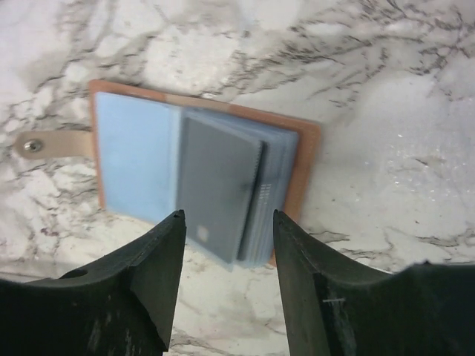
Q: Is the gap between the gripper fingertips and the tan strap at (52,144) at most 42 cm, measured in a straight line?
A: Yes.
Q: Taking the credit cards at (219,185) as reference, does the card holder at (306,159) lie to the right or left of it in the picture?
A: Right.
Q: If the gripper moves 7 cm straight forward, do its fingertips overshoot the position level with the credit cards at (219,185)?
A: Yes.
